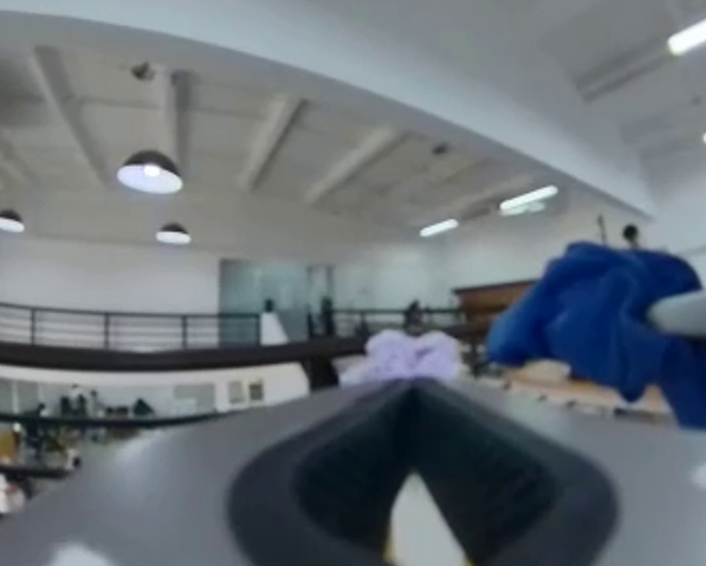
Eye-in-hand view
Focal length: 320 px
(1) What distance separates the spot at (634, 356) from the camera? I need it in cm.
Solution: 15.9cm.
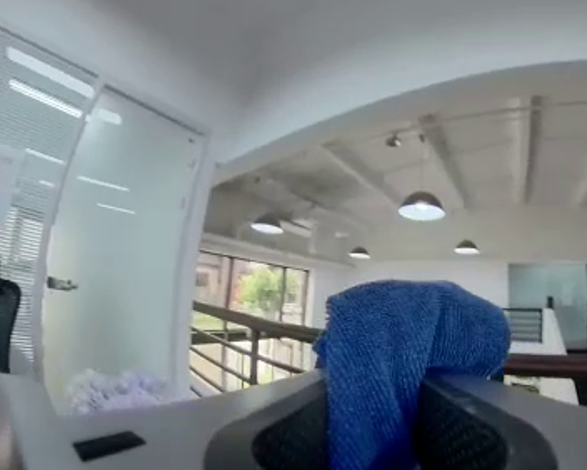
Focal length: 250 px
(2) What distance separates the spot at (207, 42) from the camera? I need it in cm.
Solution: 218.5cm.
